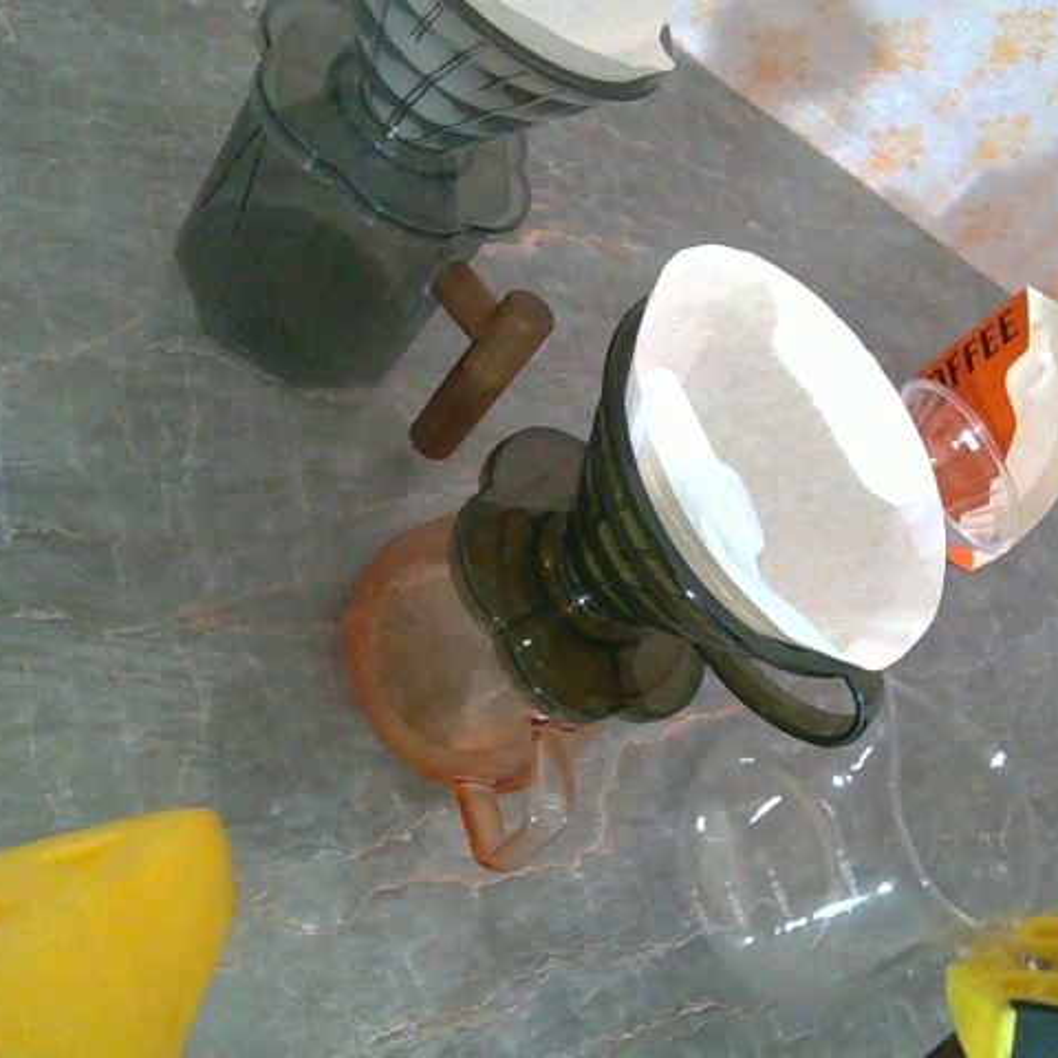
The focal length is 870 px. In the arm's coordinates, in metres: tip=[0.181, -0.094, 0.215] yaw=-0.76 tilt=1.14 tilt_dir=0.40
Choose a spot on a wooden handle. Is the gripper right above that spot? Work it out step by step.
Wooden handle: at (505, 329)
Going straight down, the gripper lands at: (170, 964)
Error right in the picture: about 0.037 m
Error up in the picture: about 0.189 m
Picture right, in the arm's axes = (cos(yaw), sin(yaw)) = (cos(-0.76), sin(-0.76)) = (0.725, -0.689)
Picture up, in the arm's axes = (-sin(yaw), cos(yaw)) = (0.689, 0.725)
Move = error right * picture right + error up * picture up = 0.037 * (0.725, -0.689) + 0.189 * (0.689, 0.725) = (0.157, 0.112) m
Target = tip + move = (0.181, -0.094) + (0.157, 0.112) = (0.338, 0.018) m
Distance to move = sqrt(0.157^2 + 0.112^2) = 0.193 m
Lined up (within 0.02 m)? 0.193 >= 0.02, so no
